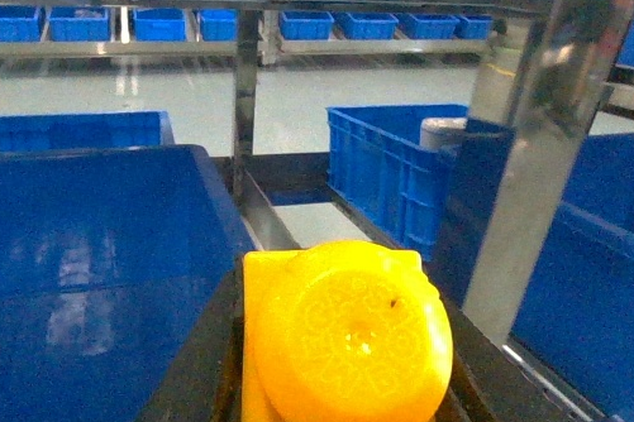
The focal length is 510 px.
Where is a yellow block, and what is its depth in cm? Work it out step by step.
Location: (347, 367)
Opposite edges: (244, 355), (451, 355)
Size in the image = 451 - 244 = 207 px
True size ≈ 2.8 cm
Depth = focal length * true size / size in the image = 510 * 2.8 / 207 = 6.9 cm
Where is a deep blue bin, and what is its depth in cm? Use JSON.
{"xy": [142, 128], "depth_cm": 96.9}
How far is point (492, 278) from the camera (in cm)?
27.2
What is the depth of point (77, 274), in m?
0.590
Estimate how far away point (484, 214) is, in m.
0.253
